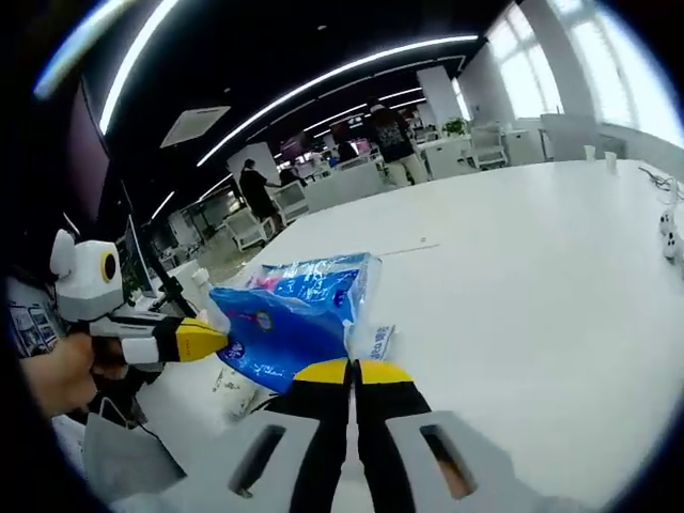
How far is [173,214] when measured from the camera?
162.45 inches

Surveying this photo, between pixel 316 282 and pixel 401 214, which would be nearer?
pixel 316 282

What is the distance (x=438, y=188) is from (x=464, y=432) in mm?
893

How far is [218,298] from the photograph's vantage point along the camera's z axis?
0.165m

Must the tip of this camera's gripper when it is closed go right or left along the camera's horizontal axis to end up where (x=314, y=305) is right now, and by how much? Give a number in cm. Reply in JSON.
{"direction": "left", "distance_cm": 3.6}

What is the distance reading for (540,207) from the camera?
0.418 metres

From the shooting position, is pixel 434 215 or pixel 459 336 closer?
pixel 459 336

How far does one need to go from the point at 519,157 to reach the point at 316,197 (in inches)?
109.99

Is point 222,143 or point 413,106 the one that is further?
point 413,106

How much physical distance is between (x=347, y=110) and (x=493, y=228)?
5.319 meters

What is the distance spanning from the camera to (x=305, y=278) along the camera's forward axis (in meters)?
0.169

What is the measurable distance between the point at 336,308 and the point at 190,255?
569.7cm

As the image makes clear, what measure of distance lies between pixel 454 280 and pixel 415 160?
2.650 meters

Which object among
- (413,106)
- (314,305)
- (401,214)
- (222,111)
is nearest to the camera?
(314,305)

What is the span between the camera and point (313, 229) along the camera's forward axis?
92.8 cm

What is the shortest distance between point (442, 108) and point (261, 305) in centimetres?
567.3

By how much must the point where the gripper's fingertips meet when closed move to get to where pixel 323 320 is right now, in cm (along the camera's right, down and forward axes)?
(-2.8, -2.0, -0.1)

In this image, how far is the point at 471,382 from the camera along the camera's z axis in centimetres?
19.4

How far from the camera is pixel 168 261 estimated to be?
4019 mm

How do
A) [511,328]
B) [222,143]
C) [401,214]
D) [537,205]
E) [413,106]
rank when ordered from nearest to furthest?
[511,328] → [537,205] → [401,214] → [222,143] → [413,106]

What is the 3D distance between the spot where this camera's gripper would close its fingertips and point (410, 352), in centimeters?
16.6

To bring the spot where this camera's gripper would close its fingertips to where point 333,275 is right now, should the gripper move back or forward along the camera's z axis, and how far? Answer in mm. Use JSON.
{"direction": "forward", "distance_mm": 30}

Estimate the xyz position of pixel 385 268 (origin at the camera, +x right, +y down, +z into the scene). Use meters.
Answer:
(0.068, 0.018, 0.463)

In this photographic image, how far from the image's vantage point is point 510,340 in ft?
0.697

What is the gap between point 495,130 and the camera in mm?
2135

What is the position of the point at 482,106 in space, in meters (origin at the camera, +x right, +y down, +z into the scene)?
(2.739, -3.243, 3.320)

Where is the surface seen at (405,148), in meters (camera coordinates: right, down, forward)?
(0.631, -1.334, 2.394)
